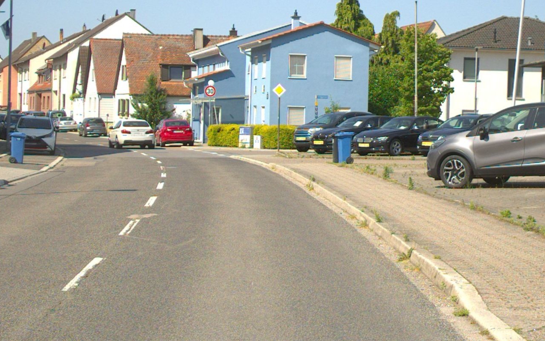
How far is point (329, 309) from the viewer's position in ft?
37.9

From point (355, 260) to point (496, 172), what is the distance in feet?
39.7

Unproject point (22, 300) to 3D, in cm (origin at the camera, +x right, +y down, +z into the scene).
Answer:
(-202, 104, 1190)

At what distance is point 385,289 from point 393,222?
20.2 ft

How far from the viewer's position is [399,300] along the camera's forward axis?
12.0m

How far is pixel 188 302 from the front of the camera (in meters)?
11.8

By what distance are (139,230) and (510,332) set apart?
31.3ft

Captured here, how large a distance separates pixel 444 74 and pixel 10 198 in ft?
134

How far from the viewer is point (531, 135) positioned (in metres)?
26.5

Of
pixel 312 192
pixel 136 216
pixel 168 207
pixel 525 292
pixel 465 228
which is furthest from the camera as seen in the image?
pixel 312 192

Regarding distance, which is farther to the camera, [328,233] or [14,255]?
[328,233]

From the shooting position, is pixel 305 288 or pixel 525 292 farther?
pixel 305 288

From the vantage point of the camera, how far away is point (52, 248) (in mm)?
16400

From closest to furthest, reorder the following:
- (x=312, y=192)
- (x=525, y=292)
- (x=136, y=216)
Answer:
(x=525, y=292) → (x=136, y=216) → (x=312, y=192)

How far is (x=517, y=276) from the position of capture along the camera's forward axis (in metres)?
12.8

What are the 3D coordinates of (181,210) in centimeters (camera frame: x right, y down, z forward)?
(-142, 63, 2288)

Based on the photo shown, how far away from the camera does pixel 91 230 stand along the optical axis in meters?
19.1

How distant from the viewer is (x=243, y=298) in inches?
476

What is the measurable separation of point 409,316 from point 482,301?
668mm

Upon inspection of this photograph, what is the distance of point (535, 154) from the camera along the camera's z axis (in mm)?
26510

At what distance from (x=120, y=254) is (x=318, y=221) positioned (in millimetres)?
5315

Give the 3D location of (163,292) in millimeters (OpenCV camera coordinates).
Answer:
(-922, 1031, 12491)

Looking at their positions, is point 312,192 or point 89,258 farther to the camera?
point 312,192
